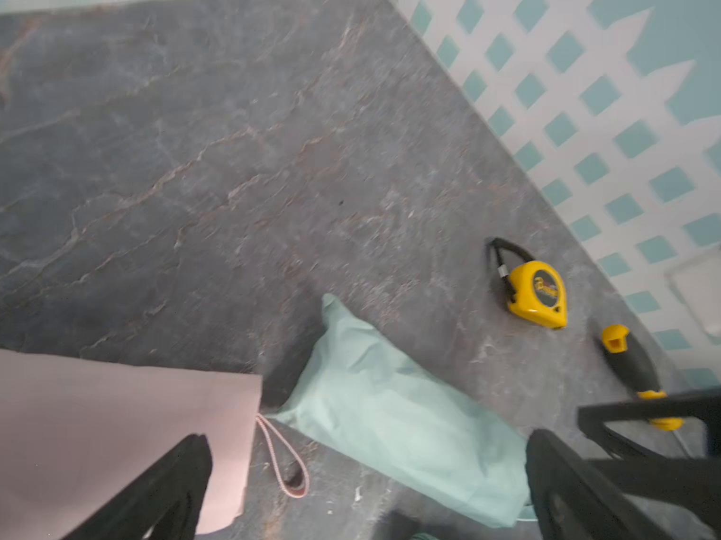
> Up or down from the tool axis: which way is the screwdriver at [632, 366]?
down
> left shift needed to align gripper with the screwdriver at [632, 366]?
no
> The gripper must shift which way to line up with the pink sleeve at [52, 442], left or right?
left
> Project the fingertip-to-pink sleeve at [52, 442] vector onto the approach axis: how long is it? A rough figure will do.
27 millimetres
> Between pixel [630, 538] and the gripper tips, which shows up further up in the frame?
the gripper tips
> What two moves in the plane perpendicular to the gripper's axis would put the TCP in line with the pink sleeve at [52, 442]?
left by 131 millimetres / down by 31 millimetres
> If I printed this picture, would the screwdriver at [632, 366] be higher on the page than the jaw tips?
yes
